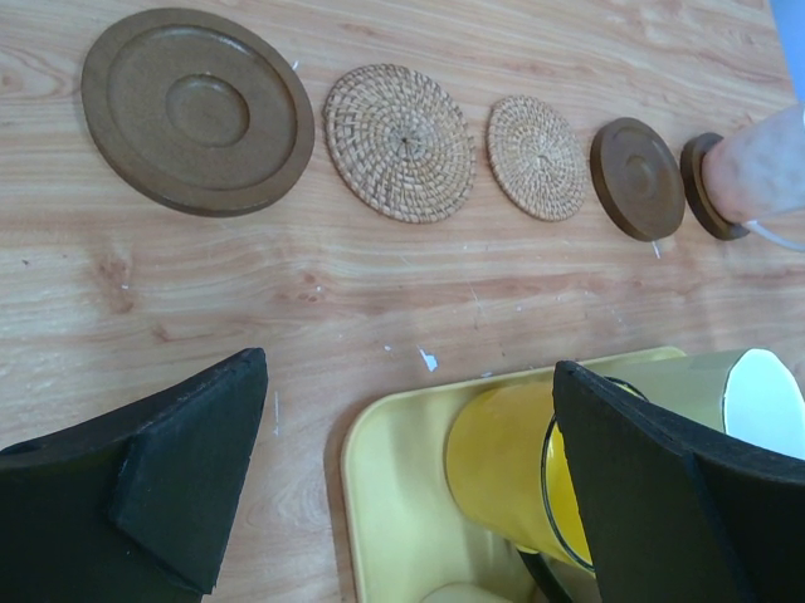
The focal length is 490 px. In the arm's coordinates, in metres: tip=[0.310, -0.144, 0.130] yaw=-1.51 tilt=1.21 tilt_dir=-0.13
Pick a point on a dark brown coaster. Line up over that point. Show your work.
Dark brown coaster: pixel (199, 113)
Going straight down, the gripper lands at: (300, 398)
Error right in the image ≈ -0.070 m
Error up in the image ≈ 0.136 m
Image right, in the arm's axes = (cos(yaw), sin(yaw)) = (cos(-1.51), sin(-1.51)) = (0.061, -0.998)
Image up, in the arm's axes = (-sin(yaw), cos(yaw)) = (0.998, 0.061)
Move = error right × image right + error up × image up = -0.070 × (0.061, -0.998) + 0.136 × (0.998, 0.061) = (0.131, 0.078) m
Goal = tip + move = (0.310, -0.144) + (0.131, 0.078) = (0.441, -0.066) m
Distance to move = √(0.131² + 0.078²) = 0.152 m
Lined up already (within 0.02 m)? 0.152 ≥ 0.02, so no
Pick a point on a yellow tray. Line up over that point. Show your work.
Yellow tray: pixel (415, 545)
Going straight down, the gripper lands at: (300, 398)
Error right in the image ≈ 0.069 m
Error up in the image ≈ -0.072 m
Image right, in the arm's axes = (cos(yaw), sin(yaw)) = (cos(-1.51), sin(-1.51)) = (0.061, -0.998)
Image up, in the arm's axes = (-sin(yaw), cos(yaw)) = (0.998, 0.061)
Move = error right × image right + error up × image up = 0.069 × (0.061, -0.998) + (-0.072) × (0.998, 0.061) = (-0.068, -0.073) m
Goal = tip + move = (0.310, -0.144) + (-0.068, -0.073) = (0.242, -0.217) m
Distance to move = √((-0.068)² + (-0.073)²) = 0.100 m
Lined up already (within 0.02 m)? 0.100 ≥ 0.02, so no
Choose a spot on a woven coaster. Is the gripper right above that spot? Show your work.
Woven coaster: pixel (400, 147)
Going straight down, the gripper lands at: (300, 398)
Error right in the image ≈ 0.045 m
Error up in the image ≈ 0.157 m
Image right, in the arm's axes = (cos(yaw), sin(yaw)) = (cos(-1.51), sin(-1.51)) = (0.061, -0.998)
Image up, in the arm's axes = (-sin(yaw), cos(yaw)) = (0.998, 0.061)
Move = error right × image right + error up × image up = 0.045 × (0.061, -0.998) + 0.157 × (0.998, 0.061) = (0.159, -0.035) m
Goal = tip + move = (0.310, -0.144) + (0.159, -0.035) = (0.469, -0.179) m
Distance to move = √(0.159² + (-0.035)²) = 0.163 m
Lined up (within 0.02 m)? 0.163 ≥ 0.02, so no
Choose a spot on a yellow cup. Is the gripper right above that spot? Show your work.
Yellow cup: pixel (510, 483)
Going straight down, the gripper lands at: (300, 398)
Error right in the image ≈ 0.085 m
Error up in the image ≈ -0.037 m
Image right, in the arm's axes = (cos(yaw), sin(yaw)) = (cos(-1.51), sin(-1.51)) = (0.061, -0.998)
Image up, in the arm's axes = (-sin(yaw), cos(yaw)) = (0.998, 0.061)
Move = error right × image right + error up × image up = 0.085 × (0.061, -0.998) + (-0.037) × (0.998, 0.061) = (-0.032, -0.087) m
Goal = tip + move = (0.310, -0.144) + (-0.032, -0.087) = (0.278, -0.231) m
Distance to move = √((-0.032)² + (-0.087)²) = 0.093 m
Lined up (within 0.02 m)? 0.093 ≥ 0.02, so no
